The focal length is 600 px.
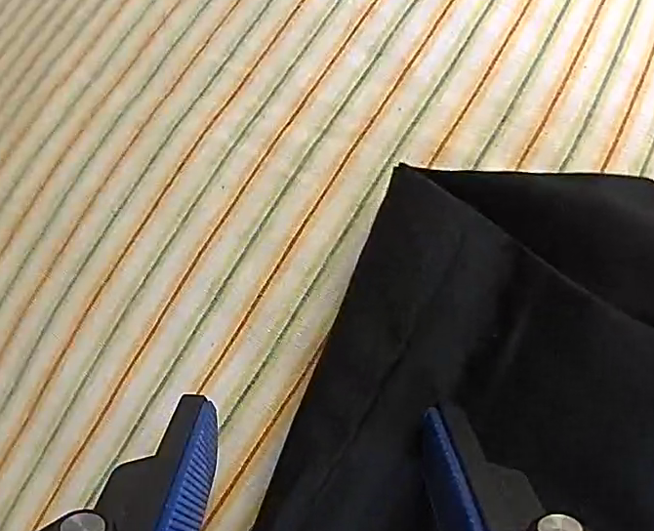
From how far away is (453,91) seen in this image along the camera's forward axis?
0.157 metres

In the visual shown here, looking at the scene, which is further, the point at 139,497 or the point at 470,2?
the point at 470,2

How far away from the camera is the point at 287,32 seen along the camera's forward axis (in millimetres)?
167

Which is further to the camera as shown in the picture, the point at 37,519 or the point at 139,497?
the point at 37,519

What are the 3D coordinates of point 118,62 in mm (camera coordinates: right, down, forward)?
(-65, -64, 175)

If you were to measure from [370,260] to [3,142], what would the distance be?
0.416 feet

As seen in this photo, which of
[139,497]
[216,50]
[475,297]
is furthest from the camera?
[216,50]

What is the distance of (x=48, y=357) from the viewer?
0.158m

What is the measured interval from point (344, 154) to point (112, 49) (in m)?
0.085

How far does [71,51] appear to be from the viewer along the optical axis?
0.588 ft

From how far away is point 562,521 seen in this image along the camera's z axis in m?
0.077

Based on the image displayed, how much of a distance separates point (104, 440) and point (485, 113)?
135mm

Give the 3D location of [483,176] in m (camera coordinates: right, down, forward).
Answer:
(0.040, -0.023, 0.148)

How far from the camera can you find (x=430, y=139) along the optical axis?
0.508 ft

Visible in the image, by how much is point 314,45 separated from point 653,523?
15.7 centimetres

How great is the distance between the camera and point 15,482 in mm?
152

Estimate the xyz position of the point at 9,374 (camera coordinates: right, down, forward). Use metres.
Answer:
(-0.093, 0.032, 0.158)

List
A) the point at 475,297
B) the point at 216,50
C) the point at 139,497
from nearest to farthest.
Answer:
the point at 139,497, the point at 475,297, the point at 216,50

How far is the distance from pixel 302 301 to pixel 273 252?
1.5 centimetres

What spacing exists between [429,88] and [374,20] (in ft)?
0.090

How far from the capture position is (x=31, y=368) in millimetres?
158

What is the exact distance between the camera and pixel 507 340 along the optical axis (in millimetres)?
138
